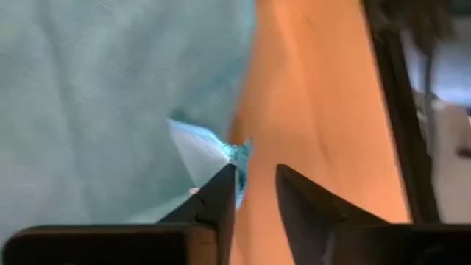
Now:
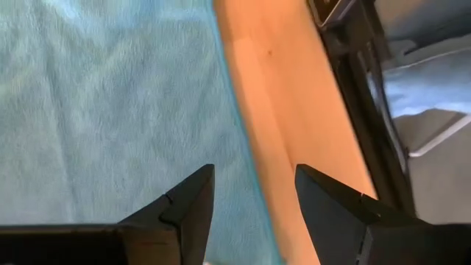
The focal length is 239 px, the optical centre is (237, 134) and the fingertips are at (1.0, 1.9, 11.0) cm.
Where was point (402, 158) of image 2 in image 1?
[434, 153]
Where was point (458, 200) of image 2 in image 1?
out of view
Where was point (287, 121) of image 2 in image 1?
[321, 107]
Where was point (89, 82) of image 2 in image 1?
[96, 39]
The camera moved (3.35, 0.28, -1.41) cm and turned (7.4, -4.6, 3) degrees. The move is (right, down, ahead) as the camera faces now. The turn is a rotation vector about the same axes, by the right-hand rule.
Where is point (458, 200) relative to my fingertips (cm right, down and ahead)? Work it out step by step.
Match in image 1: out of view, so can't triangulate
Depth by eye ~ 16.2 cm
Right of the camera ~ 15.2 cm
Down from the camera ~ 4.5 cm
Offset = (right, down, depth) - fingertips = (15.2, 4.5, 16.2) - (1.0, 1.9, 11.0) = (14.2, 2.6, 5.2) cm
Between the fingers? no
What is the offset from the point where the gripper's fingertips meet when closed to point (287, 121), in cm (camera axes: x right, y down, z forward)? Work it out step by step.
Match in image 1: (321, 107)
Lens distortion: small
Corrected for the turn = (321, 107) rotated by (-7.4, 4.6, -3) degrees = (342, 133)
Shift in x = 342 - 287 = 55 px
Pixels from centre = 342 - 237 = 105 px
Depth = (focal length * move right - pixels from centre * move ahead) / shift = (239 * 3.35 - 105 * (-1.41)) / 55 = (800.65 - (-148.05)) / 55 = 948.7 / 55 = 17.2 cm
Right of the camera = (x - centre x) * depth / focal length = (287 - 237) * 17.2 / 239 = 3.6 cm
Down from the camera = (y - centre y) * depth / focal length = (121 - 134) * 17.2 / 239 = -0.9 cm
Offset = (right, down, depth) - fingertips = (3.6, -0.9, 17.2) - (1.0, 1.9, 11.0) = (2.6, -2.8, 6.2) cm
Between the fingers? no
